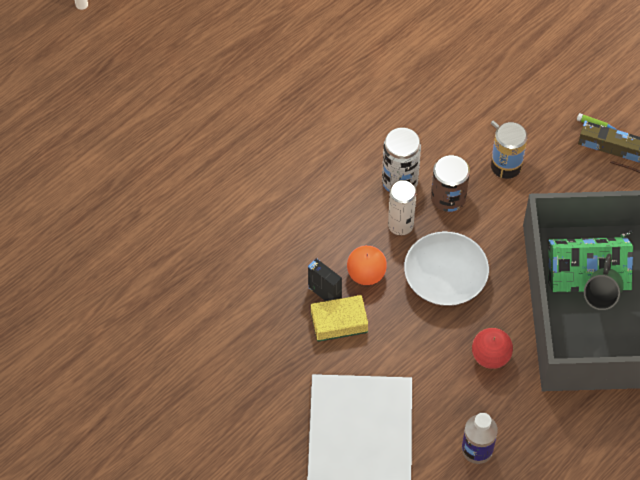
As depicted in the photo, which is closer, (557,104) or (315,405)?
(315,405)

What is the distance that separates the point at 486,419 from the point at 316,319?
417 millimetres

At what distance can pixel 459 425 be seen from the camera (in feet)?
10.07

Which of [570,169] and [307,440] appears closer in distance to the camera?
[307,440]

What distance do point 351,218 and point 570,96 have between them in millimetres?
571

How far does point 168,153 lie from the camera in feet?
11.14

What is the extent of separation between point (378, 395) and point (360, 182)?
0.51 meters

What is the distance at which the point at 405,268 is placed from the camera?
3197 millimetres

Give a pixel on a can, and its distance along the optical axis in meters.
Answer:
(450,183), 3.223 meters

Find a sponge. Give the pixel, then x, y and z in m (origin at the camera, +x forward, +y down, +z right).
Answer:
[339,318], at (3.145, 0.155, 0.039)

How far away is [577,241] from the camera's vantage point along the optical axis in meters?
3.18

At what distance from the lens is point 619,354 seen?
3.14m

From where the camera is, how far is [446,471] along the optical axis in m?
3.02

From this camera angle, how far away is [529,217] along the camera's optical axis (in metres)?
3.20

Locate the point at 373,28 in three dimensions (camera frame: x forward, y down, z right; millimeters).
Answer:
(3564, -473, 120)

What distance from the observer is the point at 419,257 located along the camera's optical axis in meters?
3.24

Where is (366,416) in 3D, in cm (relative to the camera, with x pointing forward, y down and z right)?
(305.6, 33.9, 8.9)

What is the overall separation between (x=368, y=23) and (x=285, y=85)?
0.25 m
